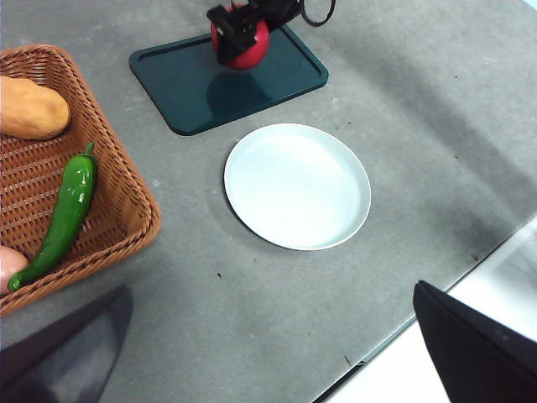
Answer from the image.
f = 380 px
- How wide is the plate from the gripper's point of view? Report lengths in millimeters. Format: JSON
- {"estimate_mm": 185}
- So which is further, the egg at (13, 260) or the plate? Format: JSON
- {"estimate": "plate"}
